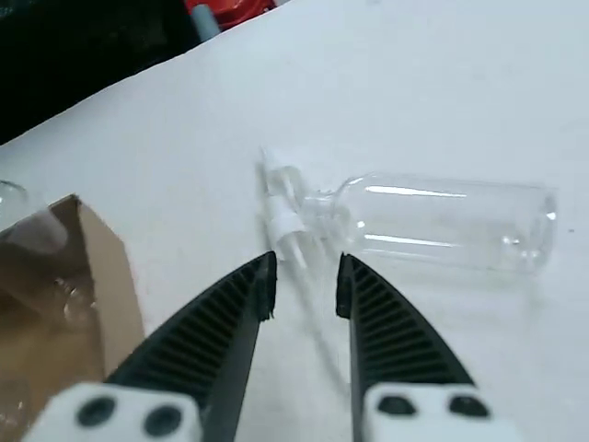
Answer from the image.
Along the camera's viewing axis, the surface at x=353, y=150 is 29.5 cm out.
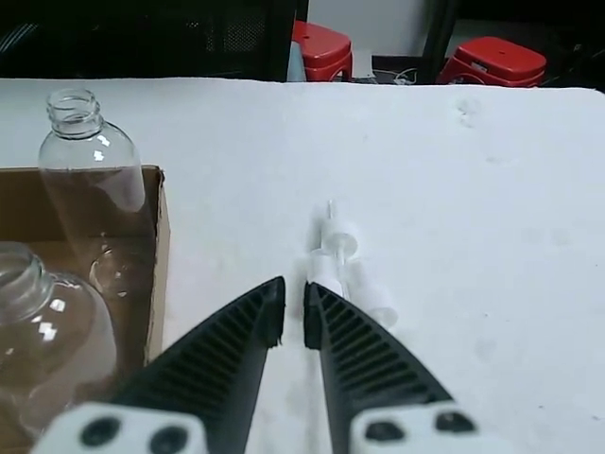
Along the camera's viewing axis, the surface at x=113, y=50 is 59.0 cm out.
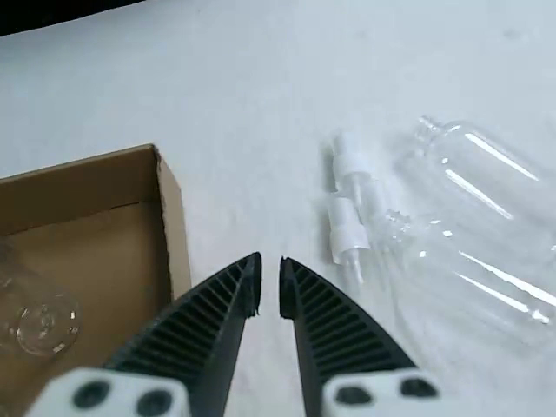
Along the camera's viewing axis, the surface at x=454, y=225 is 25.4 cm out.
